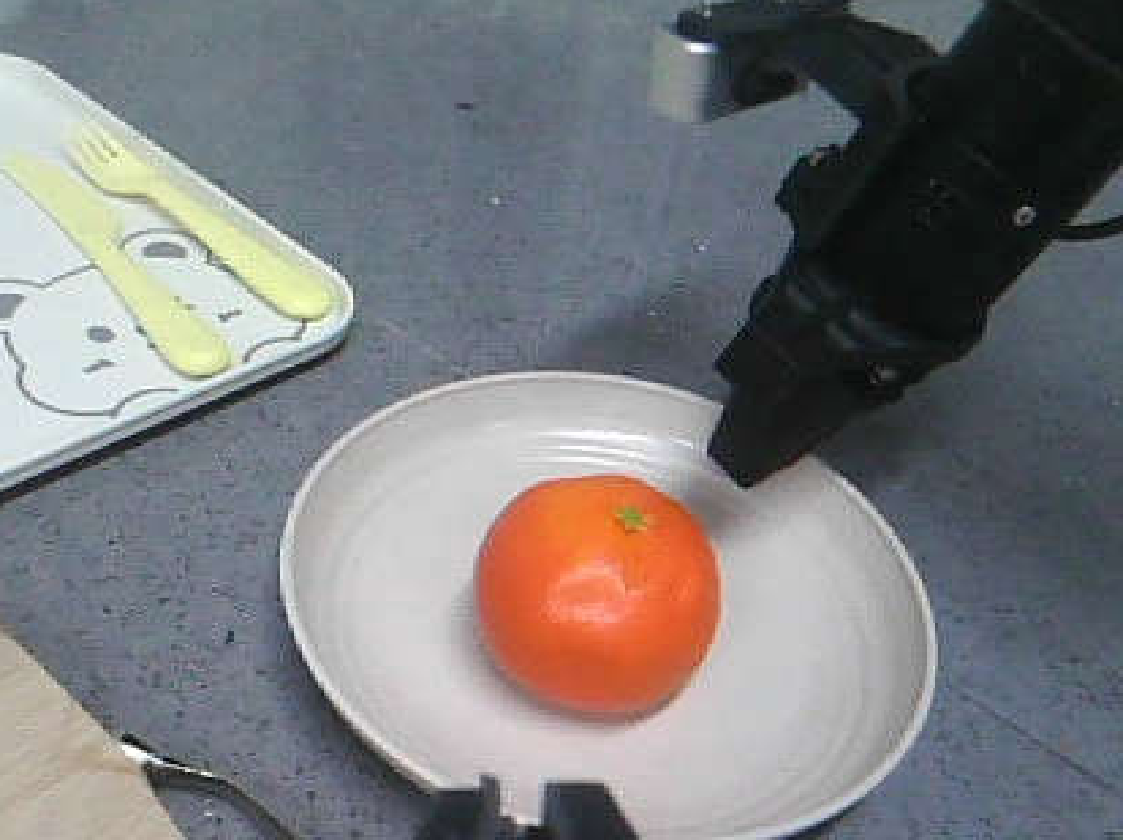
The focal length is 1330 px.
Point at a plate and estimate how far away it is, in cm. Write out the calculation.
Position in the image: (808, 697)
Endpoints: (287, 529), (934, 687)
Apparent span = sqrt((934 - 287)^2 + (687 - 529)^2) = 666 px
True span: about 19.7 cm
Depth = focal length * true span / apparent span = 1330 * 19.7 / 666 = 39.3 cm
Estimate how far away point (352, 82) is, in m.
0.681
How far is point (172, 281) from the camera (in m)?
0.522
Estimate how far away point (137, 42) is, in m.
0.681
